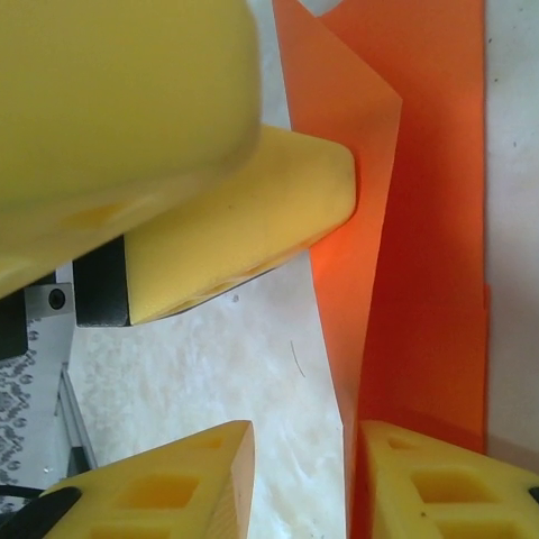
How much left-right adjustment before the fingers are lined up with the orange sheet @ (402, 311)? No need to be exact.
2 centimeters right or so.
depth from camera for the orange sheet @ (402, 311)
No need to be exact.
It's roughly 11 centimeters from the lens.
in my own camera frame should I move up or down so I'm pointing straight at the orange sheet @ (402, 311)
Move up in the image.
